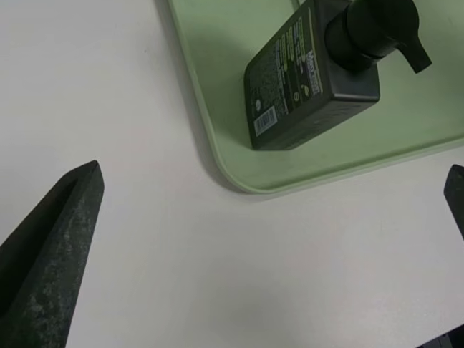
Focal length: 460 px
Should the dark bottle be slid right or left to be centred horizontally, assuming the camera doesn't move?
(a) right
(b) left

b

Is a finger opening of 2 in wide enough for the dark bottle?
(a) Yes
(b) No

b

